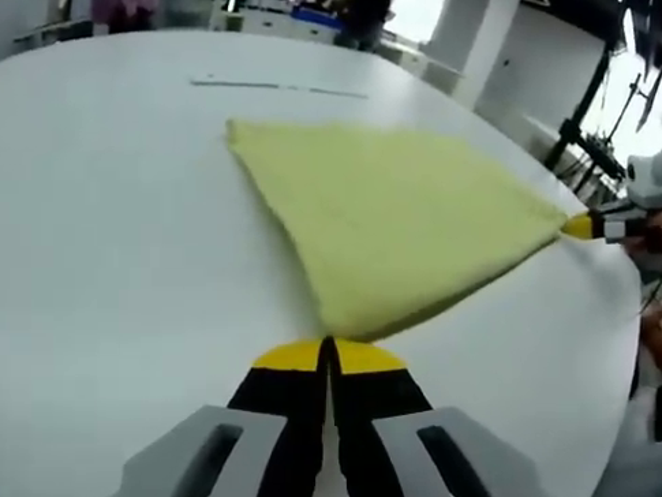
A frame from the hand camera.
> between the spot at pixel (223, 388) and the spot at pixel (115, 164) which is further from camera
the spot at pixel (115, 164)
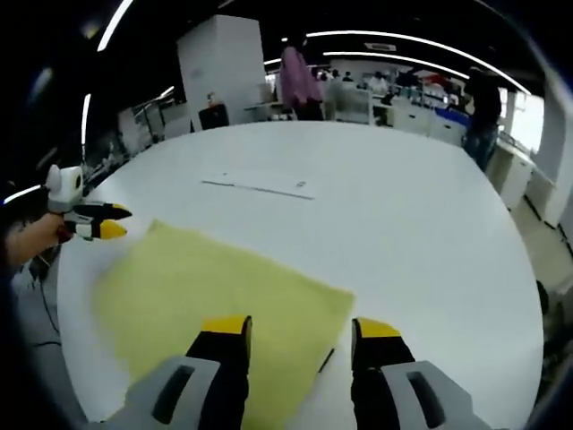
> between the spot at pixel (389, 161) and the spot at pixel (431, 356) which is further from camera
the spot at pixel (389, 161)
